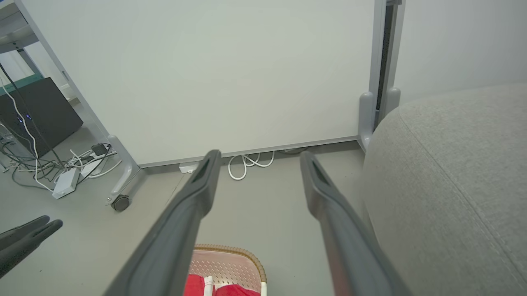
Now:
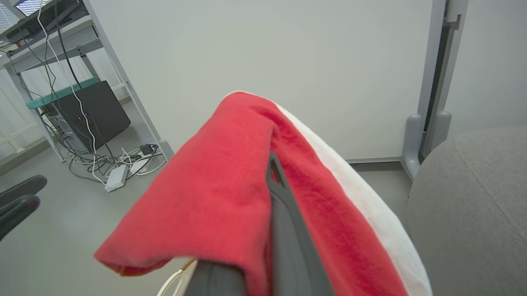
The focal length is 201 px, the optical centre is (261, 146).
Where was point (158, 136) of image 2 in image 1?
[106, 132]
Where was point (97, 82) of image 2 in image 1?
[39, 79]
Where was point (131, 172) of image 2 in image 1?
[83, 175]
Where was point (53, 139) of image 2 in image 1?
out of view
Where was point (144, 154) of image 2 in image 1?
[97, 155]
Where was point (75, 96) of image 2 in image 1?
[10, 97]
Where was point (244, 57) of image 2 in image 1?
[191, 37]
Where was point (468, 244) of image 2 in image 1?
[413, 206]
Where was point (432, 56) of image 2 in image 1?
[379, 32]
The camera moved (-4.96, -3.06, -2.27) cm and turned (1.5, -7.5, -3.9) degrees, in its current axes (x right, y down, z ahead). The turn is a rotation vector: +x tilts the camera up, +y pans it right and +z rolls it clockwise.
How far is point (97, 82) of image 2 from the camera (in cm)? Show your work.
Same point in image 1: (39, 79)
Lens distortion: too large to triangulate
Depth by eye ≈ 174.7 cm
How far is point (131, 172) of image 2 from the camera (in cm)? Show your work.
Same point in image 1: (83, 175)
Lens distortion: too large to triangulate
Depth by eye ≈ 118.9 cm
